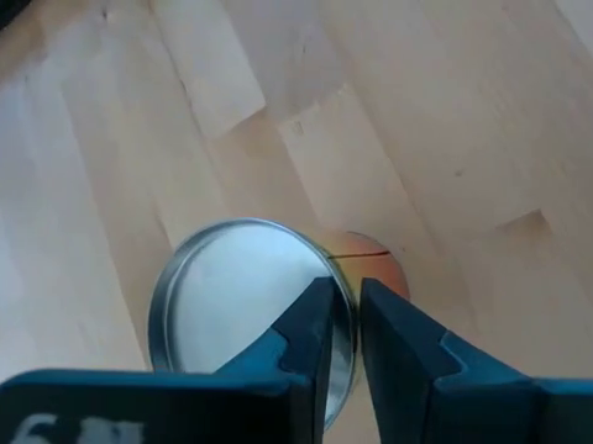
- lateral correction for the can (centimetres; use signs: + is right): -3
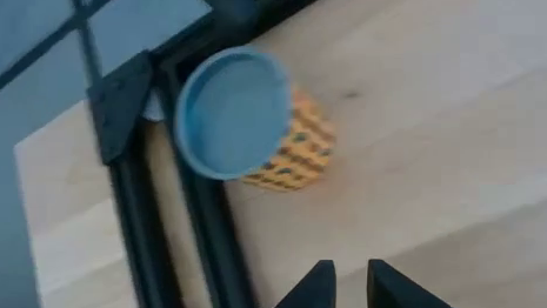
- lateral correction for the black frame rail (centimetres; count right as positive): -5
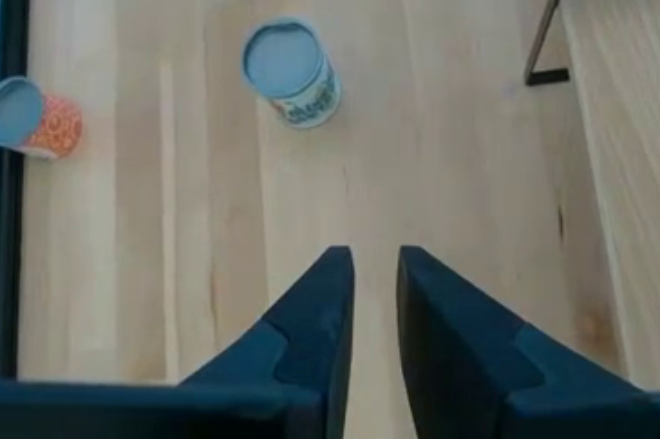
- lateral correction for the can at (286,67) (centimetres; count right as positive): -4
